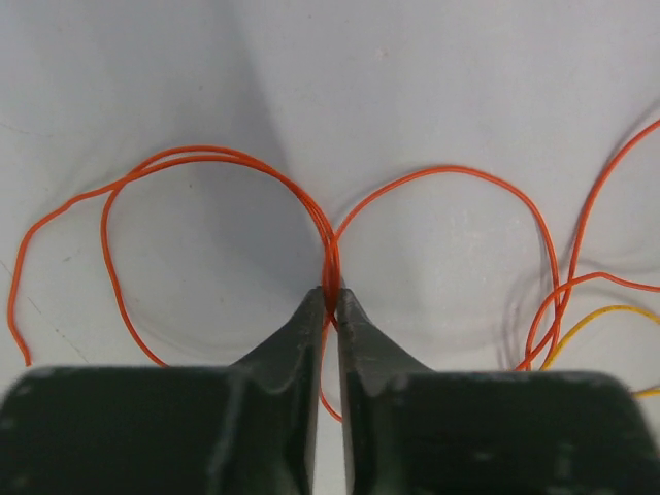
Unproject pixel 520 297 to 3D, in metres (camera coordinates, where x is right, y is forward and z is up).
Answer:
(0.070, 0.150, -0.017)

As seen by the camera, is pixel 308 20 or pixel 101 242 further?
pixel 101 242

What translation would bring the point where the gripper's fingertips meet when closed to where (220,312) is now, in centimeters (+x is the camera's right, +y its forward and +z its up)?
(-4.1, 0.3, -0.6)

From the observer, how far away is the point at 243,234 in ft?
0.466

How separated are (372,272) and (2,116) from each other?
0.437 ft

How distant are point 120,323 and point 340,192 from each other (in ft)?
0.325

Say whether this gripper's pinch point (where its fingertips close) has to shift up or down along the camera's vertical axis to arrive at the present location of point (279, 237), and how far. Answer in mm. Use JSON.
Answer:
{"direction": "up", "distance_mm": 22}

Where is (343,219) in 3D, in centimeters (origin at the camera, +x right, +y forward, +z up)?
(0.4, 14.0, 1.1)

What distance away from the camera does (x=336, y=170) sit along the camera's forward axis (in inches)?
5.29

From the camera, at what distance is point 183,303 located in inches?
5.97

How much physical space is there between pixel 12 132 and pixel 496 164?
0.160 m

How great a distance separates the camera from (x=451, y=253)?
144mm

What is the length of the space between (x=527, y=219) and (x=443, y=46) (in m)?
0.064

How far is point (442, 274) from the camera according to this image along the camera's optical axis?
0.482ft

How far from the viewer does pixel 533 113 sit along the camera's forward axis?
0.419 ft

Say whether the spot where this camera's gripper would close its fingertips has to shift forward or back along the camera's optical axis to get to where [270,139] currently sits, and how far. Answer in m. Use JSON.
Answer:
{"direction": "back", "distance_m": 0.018}

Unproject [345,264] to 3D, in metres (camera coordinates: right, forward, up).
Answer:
(0.004, 0.146, -0.005)

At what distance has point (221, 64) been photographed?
0.406 ft

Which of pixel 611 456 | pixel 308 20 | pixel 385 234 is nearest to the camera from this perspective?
pixel 611 456

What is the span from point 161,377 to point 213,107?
0.367ft

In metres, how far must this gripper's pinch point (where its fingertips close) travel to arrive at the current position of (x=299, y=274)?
0.014

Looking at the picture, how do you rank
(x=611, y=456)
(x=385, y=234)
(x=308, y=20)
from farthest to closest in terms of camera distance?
1. (x=385, y=234)
2. (x=308, y=20)
3. (x=611, y=456)

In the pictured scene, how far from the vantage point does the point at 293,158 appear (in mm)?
133

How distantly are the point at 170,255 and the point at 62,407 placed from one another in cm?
11.9

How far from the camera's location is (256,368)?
0.078 metres

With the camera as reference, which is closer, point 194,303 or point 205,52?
point 205,52

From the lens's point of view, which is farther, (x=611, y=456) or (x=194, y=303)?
(x=194, y=303)
